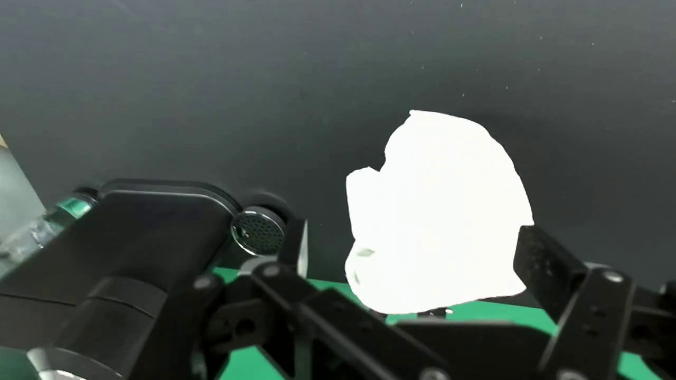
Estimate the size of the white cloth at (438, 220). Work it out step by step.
Physical size ≈ 18.1 cm
Edges: (438, 307), (439, 113)
Size in the image = √((439 - 438)² + (307 - 113)²) = 194 px
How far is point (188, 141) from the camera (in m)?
0.570
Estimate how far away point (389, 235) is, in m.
0.351
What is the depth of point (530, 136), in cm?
45.4
